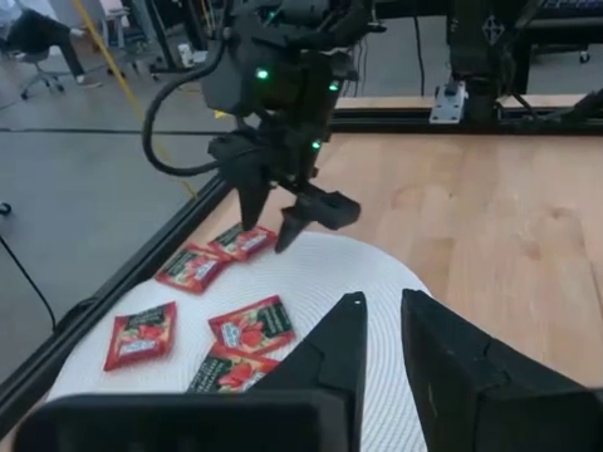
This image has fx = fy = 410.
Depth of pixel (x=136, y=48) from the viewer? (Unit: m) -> 5.31 metres
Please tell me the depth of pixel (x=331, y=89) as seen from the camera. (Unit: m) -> 0.38 metres
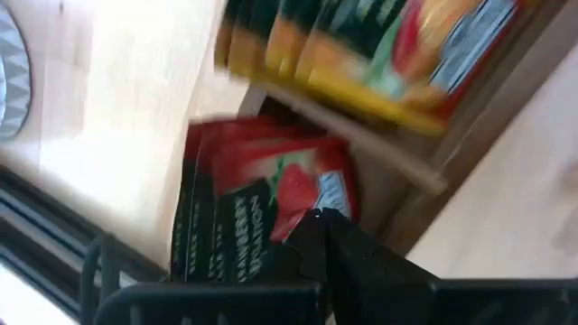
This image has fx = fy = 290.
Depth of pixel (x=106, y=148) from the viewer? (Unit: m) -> 0.21 metres
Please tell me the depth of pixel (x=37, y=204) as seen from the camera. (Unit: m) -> 0.23 metres
